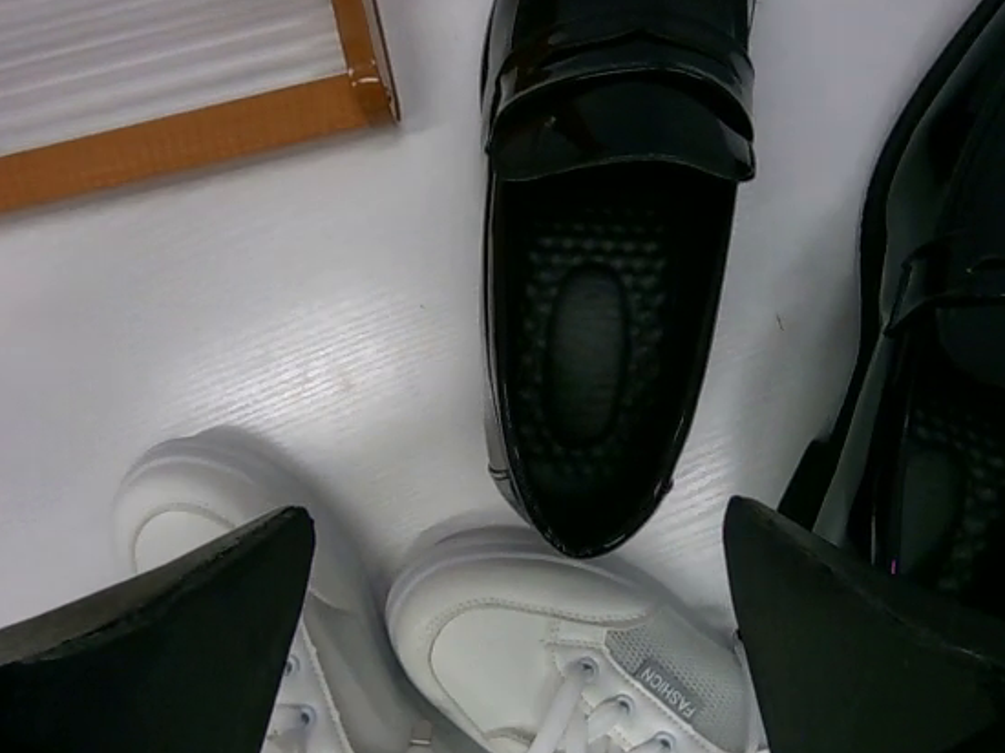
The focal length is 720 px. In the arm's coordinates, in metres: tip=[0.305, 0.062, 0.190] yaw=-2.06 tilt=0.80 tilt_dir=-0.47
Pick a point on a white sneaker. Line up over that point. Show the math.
White sneaker: pixel (620, 708)
Where the gripper would land: (530, 473)
Gap right in the picture ≈ 0.030 m
Gap up in the picture ≈ -0.095 m
Picture right, in the arm's axes = (cos(yaw), sin(yaw)) = (cos(-2.06), sin(-2.06)) = (-0.470, -0.883)
Picture up, in the arm's axes = (-sin(yaw), cos(yaw)) = (0.883, -0.470)
Move = gap right × picture right + gap up × picture up = 0.030 × (-0.470, -0.883) + (-0.095) × (0.883, -0.470) = (-0.098, 0.018) m
Goal = tip + move = (0.305, 0.062) + (-0.098, 0.018) = (0.207, 0.080) m
Length of the move = √((-0.098)² + 0.018²) = 0.100 m
Lined up before the move (within 0.02 m)? 0.100 ≥ 0.02, so no
